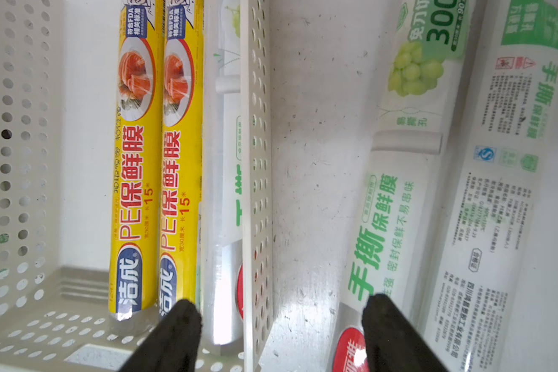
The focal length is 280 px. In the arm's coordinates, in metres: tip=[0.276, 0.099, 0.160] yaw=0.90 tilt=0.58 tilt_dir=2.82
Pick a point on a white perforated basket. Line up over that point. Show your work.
White perforated basket: at (8, 126)
Going straight down, the gripper lands at: (313, 234)
Error right in the picture: about -0.279 m
Error up in the picture: about 0.090 m
Picture right, in the arm's axes = (cos(yaw), sin(yaw)) = (cos(0.90), sin(0.90)) = (0.622, 0.783)
Picture up, in the arm's axes = (-sin(yaw), cos(yaw)) = (-0.783, 0.622)
Move = error right * picture right + error up * picture up = -0.279 * (0.622, 0.783) + 0.090 * (-0.783, 0.622) = (-0.244, -0.162) m
New position = tip + move = (0.276, 0.099) + (-0.244, -0.162) = (0.032, -0.063) m
Length of the move = sqrt((-0.244)^2 + (-0.162)^2) = 0.293 m
Already lined up (within 0.02 m)? 0.293 >= 0.02, so no
